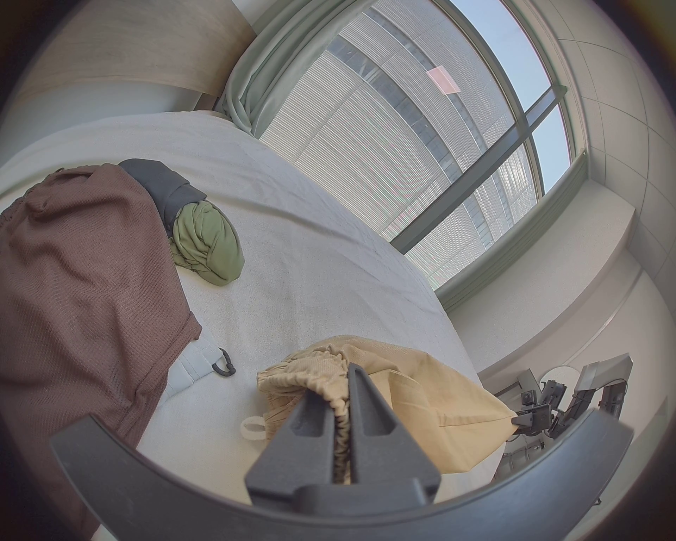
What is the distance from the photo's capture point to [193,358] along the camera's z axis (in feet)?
0.45

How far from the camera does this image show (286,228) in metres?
0.42

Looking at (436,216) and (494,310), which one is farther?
(494,310)

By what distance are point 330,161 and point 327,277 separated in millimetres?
987

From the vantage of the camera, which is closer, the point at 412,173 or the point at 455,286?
the point at 412,173

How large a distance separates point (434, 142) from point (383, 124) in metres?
0.41

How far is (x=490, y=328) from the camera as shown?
146.5 centimetres

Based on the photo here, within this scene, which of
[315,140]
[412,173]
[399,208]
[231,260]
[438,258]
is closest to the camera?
[231,260]

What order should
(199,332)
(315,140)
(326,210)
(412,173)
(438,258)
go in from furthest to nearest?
(438,258), (412,173), (315,140), (326,210), (199,332)

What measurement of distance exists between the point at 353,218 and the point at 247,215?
0.78 meters

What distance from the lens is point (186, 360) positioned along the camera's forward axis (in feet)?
0.42

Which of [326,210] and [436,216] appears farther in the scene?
[436,216]

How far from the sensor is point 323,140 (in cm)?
98.7

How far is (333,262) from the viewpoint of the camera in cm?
48.1

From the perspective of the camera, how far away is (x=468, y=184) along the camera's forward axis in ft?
3.74

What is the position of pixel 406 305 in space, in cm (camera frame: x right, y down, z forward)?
(26.5, 13.2, 66.5)

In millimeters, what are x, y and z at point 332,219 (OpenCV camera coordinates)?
(-15, -208, 731)

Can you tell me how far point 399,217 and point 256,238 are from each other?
4.331 ft

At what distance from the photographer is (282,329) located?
24.8cm

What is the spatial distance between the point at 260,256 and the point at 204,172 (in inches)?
10.03

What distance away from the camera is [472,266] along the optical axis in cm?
154.8

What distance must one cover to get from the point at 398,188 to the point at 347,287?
3.682 feet

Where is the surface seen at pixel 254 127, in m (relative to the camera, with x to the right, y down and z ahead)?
(-0.455, -0.793, 0.797)
